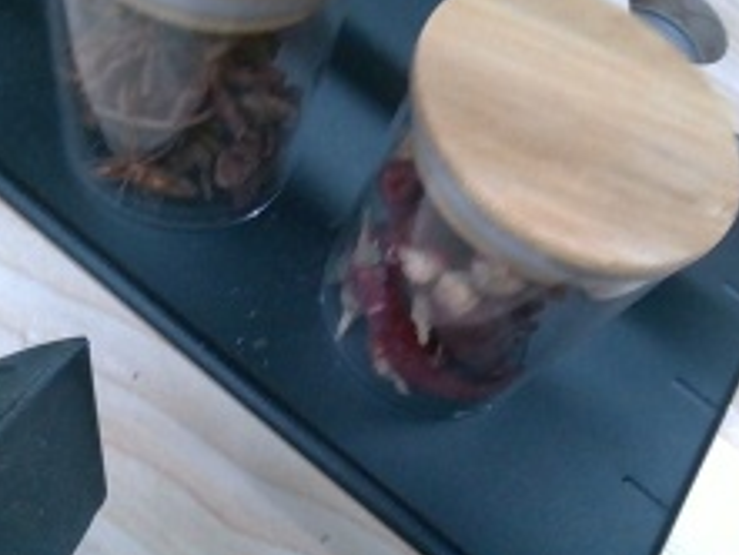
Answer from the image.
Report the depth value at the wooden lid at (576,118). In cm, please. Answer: 13 cm
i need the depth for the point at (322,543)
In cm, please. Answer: 18 cm
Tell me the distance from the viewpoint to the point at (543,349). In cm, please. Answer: 15 cm
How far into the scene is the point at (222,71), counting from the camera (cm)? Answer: 15 cm
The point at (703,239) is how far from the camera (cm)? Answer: 13 cm
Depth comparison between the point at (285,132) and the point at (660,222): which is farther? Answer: The point at (285,132)
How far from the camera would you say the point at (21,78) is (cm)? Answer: 20 cm
